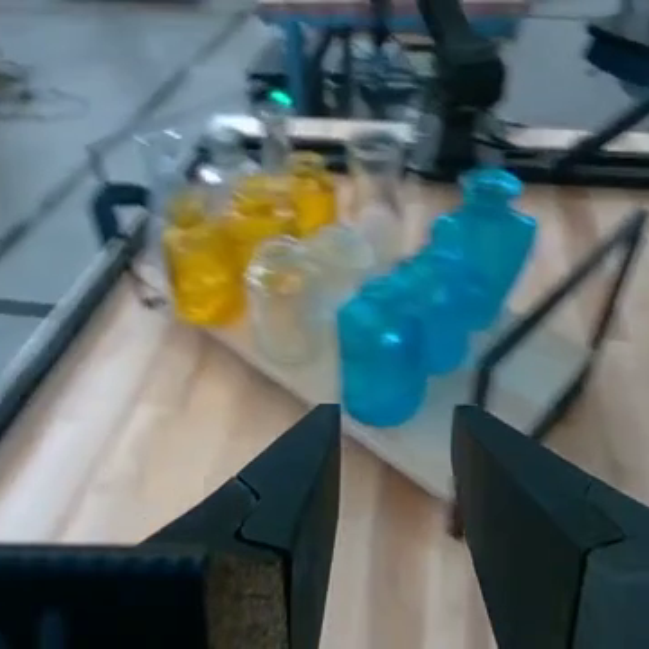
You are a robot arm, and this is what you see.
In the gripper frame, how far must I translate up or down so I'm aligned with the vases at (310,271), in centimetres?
down by 5.7 cm
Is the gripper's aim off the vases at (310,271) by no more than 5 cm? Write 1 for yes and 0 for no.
0
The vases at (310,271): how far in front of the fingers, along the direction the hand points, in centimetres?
approx. 34.6 cm
